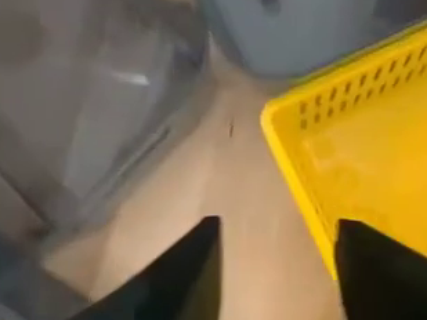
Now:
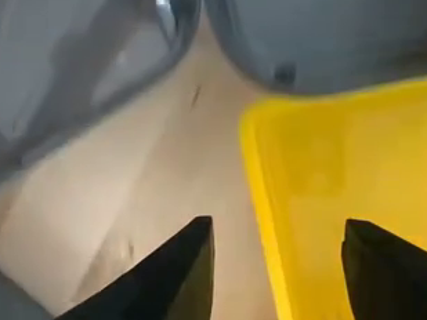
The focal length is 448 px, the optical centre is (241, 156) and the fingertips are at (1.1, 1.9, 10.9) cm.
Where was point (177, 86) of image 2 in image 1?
[215, 126]
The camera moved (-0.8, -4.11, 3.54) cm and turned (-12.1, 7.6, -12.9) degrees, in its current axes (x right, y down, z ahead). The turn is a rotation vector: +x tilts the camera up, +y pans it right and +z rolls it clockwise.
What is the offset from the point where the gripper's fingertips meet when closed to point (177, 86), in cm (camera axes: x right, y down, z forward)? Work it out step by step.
Same point in image 1: (215, 126)
Lens distortion: small
Corrected for the turn = (215, 126) rotated by (12.1, -7.6, 12.9) degrees = (172, 15)
Parallax in y = 15 - 86 = -71 px
Pixels from centre = 15 - 156 = -141 px
Depth = (focal length × move down - pixels from centre × move ahead) / parallax = (448 × (-4.11) - (-141) × 3.54) / (-71) = (-1841.28 - (-499.14)) / (-71) = -1342.14 / (-71) = 18.9 cm
Right of the camera = (x - centre x) × depth / focal length = (177 - 241) × 18.9 / 448 = -2.7 cm
Down from the camera = (y - centre y) × depth / focal length = (86 - 156) × 18.9 / 448 = -3.0 cm
Offset = (right, down, depth) - fingertips = (-2.7, -3.0, 18.9) - (1.1, 1.9, 10.9) = (-3.8, -4.9, 8.0) cm
Is that point where the fingertips would close? no
